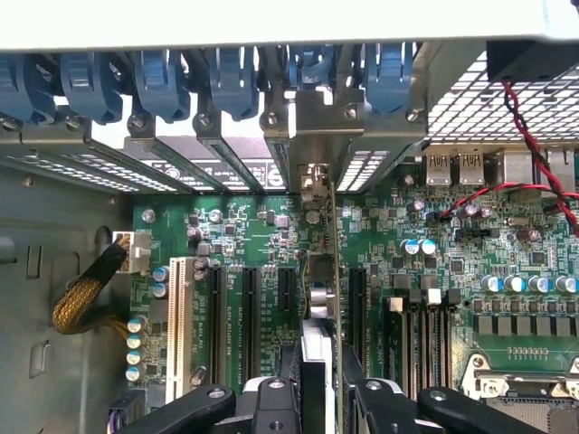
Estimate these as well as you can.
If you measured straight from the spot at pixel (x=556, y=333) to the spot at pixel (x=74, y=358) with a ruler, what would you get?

256 millimetres

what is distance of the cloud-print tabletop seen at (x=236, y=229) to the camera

no cloud-print tabletop in view

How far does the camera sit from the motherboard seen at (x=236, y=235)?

215 millimetres

